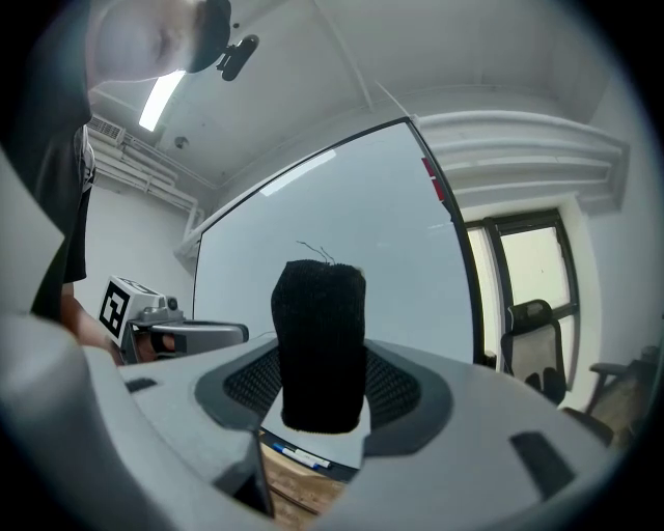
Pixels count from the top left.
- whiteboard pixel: (x=343, y=219)
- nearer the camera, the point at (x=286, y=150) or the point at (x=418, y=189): the point at (x=418, y=189)
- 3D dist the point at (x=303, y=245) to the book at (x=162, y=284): not in view
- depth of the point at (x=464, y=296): 22.3 cm
